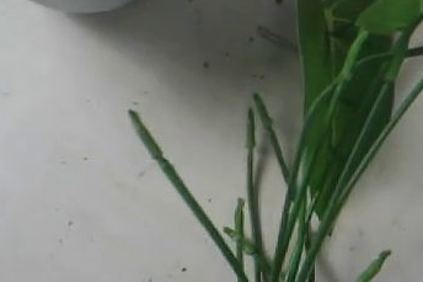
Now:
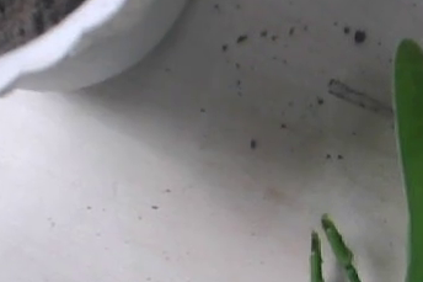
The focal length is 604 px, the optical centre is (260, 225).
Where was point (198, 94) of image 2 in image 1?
[170, 28]
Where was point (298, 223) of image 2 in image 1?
[232, 119]
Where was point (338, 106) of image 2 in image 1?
[263, 43]
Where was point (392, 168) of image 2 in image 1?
[296, 86]
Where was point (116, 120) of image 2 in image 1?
[111, 42]
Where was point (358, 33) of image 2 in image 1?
out of view
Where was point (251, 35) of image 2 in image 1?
out of view
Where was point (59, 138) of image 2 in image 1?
[70, 52]
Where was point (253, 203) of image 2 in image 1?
[204, 104]
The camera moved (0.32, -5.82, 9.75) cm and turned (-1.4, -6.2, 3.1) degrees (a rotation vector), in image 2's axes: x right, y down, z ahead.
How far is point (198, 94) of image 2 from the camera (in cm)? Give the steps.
In image 1: (170, 28)
Lens distortion: small
Corrected for the turn = (170, 28) rotated by (1.4, 6.2, -3.1) degrees = (225, 17)
Shift in y = 17 - 94 = -77 px
Pixels from centre = 17 - 225 = -208 px
Depth = (focal length * move down - pixels from centre * move ahead) / shift = (604 * (-5.82) - (-208) * 9.75) / (-77) = (-3515.28 - (-2028)) / (-77) = -1487.28 / (-77) = 19.3 cm
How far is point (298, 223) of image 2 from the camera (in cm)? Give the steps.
In image 1: (232, 119)
Lens distortion: small
Corrected for the turn = (232, 119) rotated by (1.4, 6.2, -3.1) degrees = (291, 104)
Shift in y = 104 - 223 = -119 px
Pixels from centre = 104 - 225 = -121 px
Depth = (focal length * move down - pixels from centre * move ahead) / shift = (604 * (-5.82) - (-121) * 9.75) / (-119) = (-3515.28 - (-1179.75)) / (-119) = -2335.53 / (-119) = 19.6 cm
